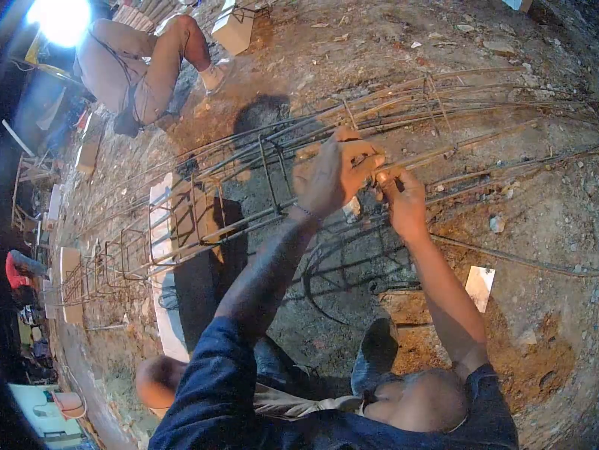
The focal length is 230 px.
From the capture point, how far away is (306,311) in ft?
1.884

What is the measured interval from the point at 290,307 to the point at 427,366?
0.418 meters

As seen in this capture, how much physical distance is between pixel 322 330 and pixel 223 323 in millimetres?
363

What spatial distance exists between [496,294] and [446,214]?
0.272 meters

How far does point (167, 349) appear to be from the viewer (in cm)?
48.4

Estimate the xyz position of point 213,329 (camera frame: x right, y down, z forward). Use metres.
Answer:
(-0.114, 0.133, 0.262)

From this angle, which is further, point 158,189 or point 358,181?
point 158,189

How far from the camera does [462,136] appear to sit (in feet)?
1.769

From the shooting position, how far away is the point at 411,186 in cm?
30.7

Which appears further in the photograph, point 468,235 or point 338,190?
point 468,235

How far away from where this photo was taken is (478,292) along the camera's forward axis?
1.461 feet

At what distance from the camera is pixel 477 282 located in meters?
0.450

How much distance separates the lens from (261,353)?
1.843 feet

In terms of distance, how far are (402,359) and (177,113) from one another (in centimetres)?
141.5

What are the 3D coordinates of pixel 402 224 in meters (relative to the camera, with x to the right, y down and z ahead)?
(0.151, -0.001, 0.315)

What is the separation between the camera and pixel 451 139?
0.553 meters

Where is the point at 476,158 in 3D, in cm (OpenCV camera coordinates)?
(50.0, -19.3, 49.6)

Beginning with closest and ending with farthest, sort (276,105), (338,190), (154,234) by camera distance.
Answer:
(338,190), (154,234), (276,105)

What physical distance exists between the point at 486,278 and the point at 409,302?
222 mm

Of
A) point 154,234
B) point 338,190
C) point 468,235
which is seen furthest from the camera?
point 154,234

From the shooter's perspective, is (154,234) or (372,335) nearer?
(372,335)

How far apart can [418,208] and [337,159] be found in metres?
0.142

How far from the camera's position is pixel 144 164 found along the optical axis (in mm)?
1035
